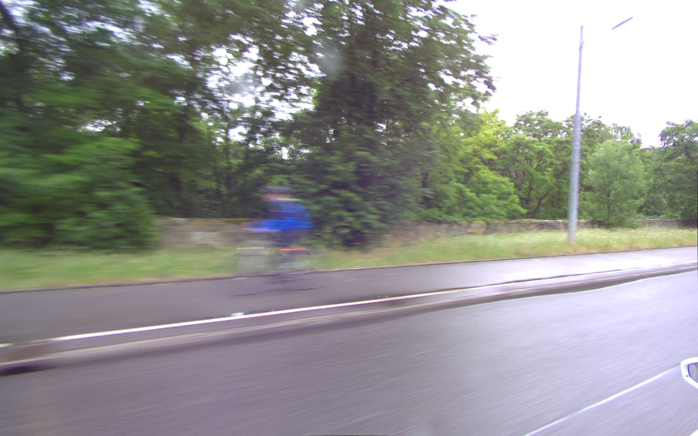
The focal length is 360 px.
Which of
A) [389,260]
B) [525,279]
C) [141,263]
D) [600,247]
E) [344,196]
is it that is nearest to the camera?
[141,263]

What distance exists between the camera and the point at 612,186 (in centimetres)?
2333

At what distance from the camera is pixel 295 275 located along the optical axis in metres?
6.67

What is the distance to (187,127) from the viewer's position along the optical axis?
535 inches

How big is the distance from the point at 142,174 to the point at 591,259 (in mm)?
15137

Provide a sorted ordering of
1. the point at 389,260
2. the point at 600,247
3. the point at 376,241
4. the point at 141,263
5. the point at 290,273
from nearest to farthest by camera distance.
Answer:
the point at 290,273, the point at 141,263, the point at 389,260, the point at 376,241, the point at 600,247

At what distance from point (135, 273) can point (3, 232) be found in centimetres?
471

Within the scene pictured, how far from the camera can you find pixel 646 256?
13.3 metres

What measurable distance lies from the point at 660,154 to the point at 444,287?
37170 mm

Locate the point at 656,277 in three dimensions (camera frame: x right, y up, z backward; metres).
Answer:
(8.11, -1.46, -9.52)

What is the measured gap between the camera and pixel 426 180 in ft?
73.5

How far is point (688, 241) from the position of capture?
19433mm

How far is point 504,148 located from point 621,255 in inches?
1048

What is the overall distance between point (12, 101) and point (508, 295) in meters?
16.7

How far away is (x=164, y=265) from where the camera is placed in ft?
24.3

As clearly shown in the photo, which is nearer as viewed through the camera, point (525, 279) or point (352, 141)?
point (525, 279)

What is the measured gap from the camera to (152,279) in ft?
21.5

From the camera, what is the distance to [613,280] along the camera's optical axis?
9.47 m

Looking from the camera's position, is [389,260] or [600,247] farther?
[600,247]

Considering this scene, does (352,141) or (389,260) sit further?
(352,141)

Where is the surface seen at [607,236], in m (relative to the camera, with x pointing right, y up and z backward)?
(12.27, -0.73, -17.17)

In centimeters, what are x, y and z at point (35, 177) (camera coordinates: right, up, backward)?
(-700, 92, -790)

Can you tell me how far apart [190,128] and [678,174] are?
130 feet
